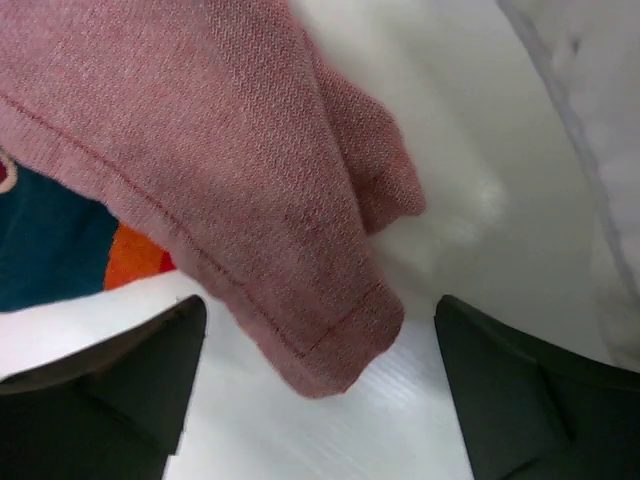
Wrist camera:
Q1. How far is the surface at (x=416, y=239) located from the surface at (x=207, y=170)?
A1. about 7.6 cm

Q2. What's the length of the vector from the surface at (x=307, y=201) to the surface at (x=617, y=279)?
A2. about 10.2 cm

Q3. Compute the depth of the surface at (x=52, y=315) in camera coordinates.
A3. about 19.2 cm

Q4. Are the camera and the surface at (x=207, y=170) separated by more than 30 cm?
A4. no

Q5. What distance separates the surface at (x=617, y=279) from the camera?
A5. about 12.4 cm

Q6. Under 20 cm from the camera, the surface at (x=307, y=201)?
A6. yes

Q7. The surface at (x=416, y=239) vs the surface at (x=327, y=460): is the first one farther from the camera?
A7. no

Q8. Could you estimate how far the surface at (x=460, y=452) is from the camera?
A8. about 15.2 cm

